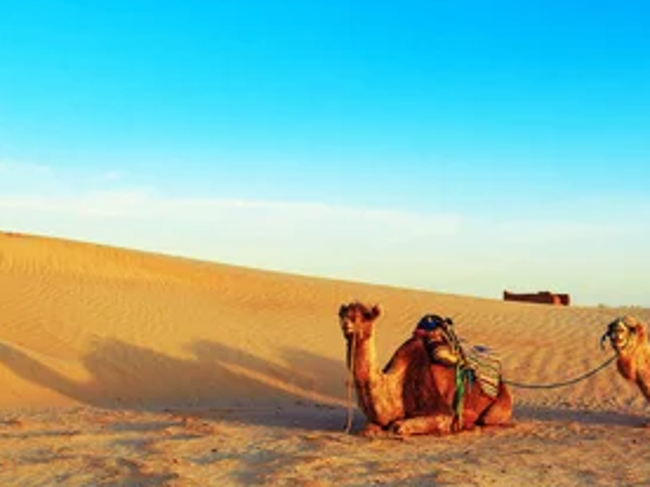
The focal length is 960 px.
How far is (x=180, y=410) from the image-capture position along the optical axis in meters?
13.1

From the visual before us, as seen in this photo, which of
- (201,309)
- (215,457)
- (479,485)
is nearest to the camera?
(479,485)

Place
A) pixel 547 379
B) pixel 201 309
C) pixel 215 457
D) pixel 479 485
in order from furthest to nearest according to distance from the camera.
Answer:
pixel 201 309, pixel 547 379, pixel 215 457, pixel 479 485

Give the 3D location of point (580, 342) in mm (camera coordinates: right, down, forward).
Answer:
(5490, 2128, 20155)

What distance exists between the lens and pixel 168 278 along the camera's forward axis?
77.8ft

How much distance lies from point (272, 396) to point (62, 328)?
4725mm

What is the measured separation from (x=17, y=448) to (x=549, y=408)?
7039 mm

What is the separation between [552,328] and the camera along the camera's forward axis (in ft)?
72.9

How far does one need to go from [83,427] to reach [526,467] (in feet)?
16.8

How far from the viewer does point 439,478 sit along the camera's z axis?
7.83 m

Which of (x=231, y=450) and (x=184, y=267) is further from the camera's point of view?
(x=184, y=267)

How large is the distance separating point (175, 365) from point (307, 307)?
6315 millimetres

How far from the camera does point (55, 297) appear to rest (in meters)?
19.7

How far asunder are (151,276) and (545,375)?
34.7 feet

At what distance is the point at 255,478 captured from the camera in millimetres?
8043

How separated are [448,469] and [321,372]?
869cm

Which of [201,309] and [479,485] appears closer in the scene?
[479,485]

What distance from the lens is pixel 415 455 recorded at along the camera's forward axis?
29.7 ft

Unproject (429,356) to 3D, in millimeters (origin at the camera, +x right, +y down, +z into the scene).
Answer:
(1126, 1218, 10256)

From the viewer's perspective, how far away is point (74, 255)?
80.2 ft

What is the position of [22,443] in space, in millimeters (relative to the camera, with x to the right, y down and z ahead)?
(-2932, 1980, 9858)

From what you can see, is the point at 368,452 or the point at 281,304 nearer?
the point at 368,452

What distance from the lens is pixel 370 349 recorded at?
986cm
